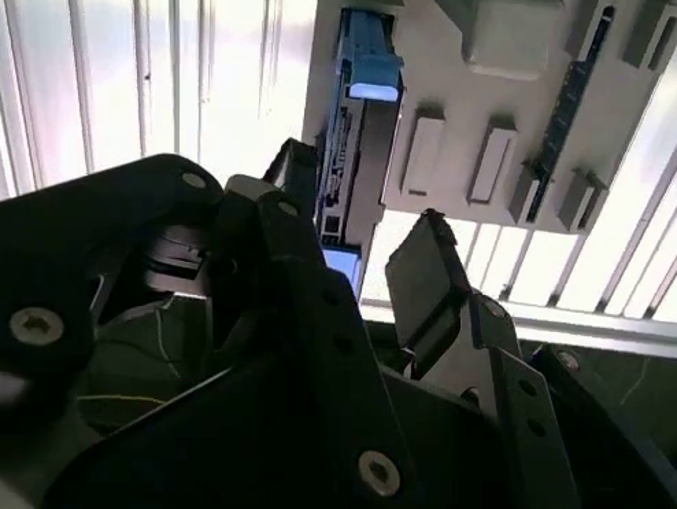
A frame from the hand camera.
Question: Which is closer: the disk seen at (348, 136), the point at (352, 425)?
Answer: The point at (352, 425)

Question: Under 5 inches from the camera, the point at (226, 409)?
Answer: Yes

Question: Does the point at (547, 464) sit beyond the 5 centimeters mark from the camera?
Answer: Yes

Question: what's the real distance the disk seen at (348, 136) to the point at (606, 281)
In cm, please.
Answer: Approx. 31.2 centimeters

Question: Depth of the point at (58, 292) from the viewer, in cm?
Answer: Approx. 6.9 centimeters

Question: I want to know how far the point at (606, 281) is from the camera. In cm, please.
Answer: Approx. 42.6 centimeters

